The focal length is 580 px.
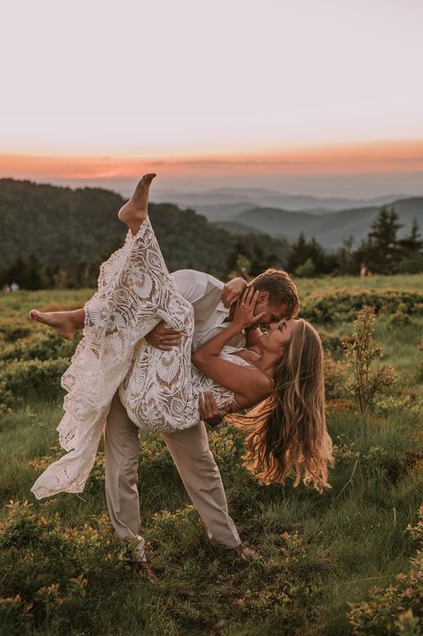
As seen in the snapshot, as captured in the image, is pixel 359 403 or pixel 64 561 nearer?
pixel 64 561

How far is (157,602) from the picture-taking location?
377 cm

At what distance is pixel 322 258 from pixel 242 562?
62501mm

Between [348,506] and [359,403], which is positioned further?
[359,403]

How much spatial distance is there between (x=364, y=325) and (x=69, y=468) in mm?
3601

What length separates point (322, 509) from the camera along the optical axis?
497 centimetres

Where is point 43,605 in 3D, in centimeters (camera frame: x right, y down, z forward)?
(-104, 178, 360)

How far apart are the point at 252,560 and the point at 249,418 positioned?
1.05 metres

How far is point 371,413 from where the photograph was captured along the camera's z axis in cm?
672

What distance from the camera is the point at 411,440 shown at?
5.82 meters

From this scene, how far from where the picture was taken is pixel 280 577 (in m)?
4.00

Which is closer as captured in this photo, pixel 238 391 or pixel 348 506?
pixel 238 391

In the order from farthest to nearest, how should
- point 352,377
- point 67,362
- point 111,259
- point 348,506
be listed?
point 67,362 > point 352,377 > point 348,506 > point 111,259

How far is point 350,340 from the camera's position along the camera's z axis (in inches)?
393

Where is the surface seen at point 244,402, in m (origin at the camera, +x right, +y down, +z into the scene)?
(0.22, 0.57, 3.88)

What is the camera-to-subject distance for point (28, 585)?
3.64 m

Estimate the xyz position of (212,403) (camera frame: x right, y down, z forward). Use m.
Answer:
(0.01, 0.56, 3.81)

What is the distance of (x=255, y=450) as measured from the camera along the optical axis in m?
4.77

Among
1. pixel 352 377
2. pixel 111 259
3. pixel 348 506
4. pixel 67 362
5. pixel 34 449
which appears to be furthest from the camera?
pixel 67 362

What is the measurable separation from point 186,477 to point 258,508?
120cm

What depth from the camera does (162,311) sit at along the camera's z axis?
351 centimetres

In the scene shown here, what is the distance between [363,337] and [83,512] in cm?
342

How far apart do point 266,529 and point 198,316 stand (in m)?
1.96
